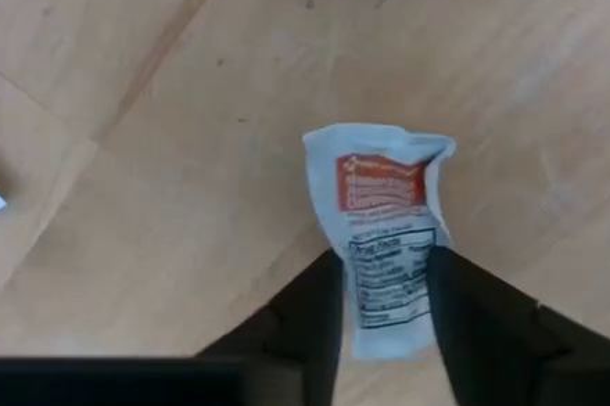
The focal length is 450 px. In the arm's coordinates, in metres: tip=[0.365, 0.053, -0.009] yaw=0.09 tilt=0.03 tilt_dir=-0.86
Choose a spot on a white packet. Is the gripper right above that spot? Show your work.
White packet: pixel (373, 162)
Going straight down, the gripper lands at: (382, 263)
Error right in the picture ≈ -0.004 m
Error up in the picture ≈ 0.032 m
Picture right, in the arm's axes = (cos(yaw), sin(yaw)) = (cos(0.09), sin(0.09)) = (0.996, 0.090)
Picture up, in the arm's axes = (-sin(yaw), cos(yaw)) = (-0.090, 0.996)
Move = error right * picture right + error up * picture up = -0.004 * (0.996, 0.090) + 0.032 * (-0.090, 0.996) = (-0.007, 0.032) m
New position = tip + move = (0.365, 0.053) + (-0.007, 0.032) = (0.358, 0.085) m
Length of the move = sqrt((-0.007)^2 + 0.032^2) = 0.033 m
Lined up (within 0.02 m)? 0.033 >= 0.02, so no
